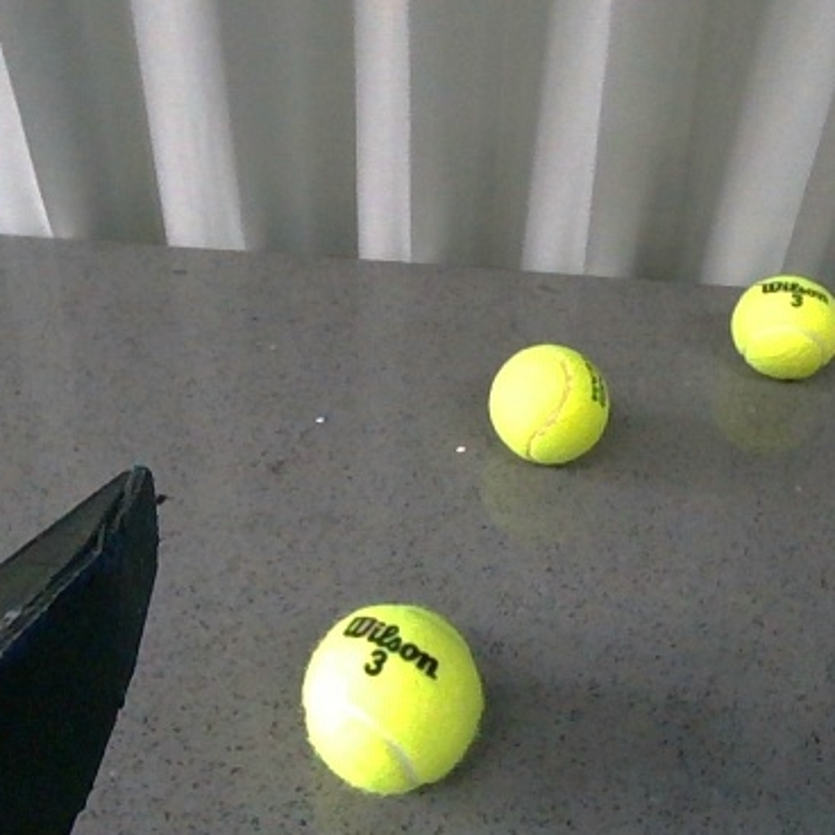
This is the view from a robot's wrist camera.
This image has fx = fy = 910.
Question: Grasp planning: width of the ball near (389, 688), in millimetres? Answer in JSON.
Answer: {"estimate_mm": 66}

